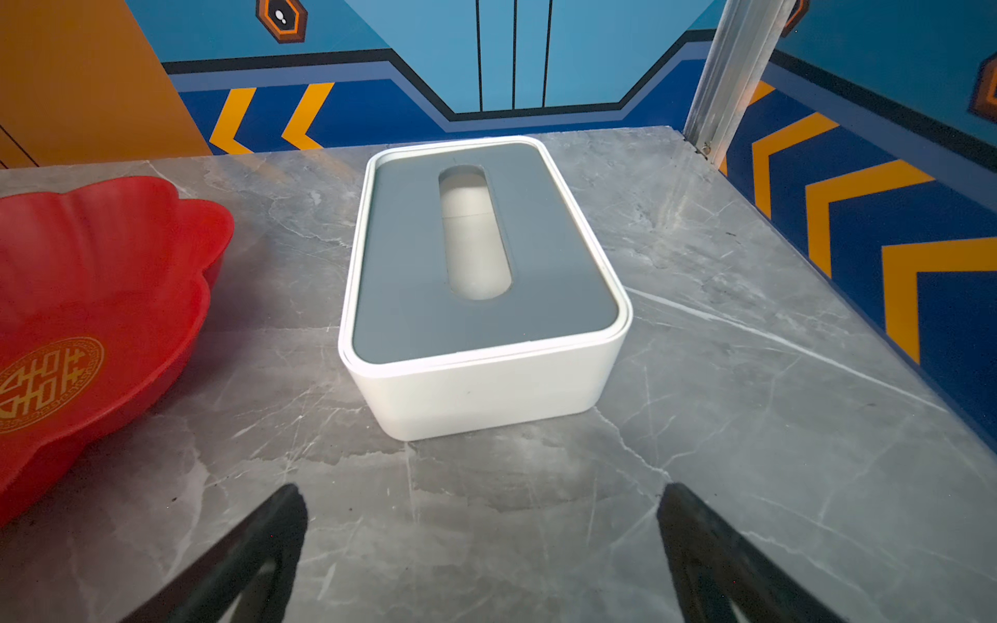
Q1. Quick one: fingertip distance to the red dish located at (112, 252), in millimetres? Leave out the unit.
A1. 318

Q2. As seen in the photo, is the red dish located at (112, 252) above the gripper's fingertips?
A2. yes

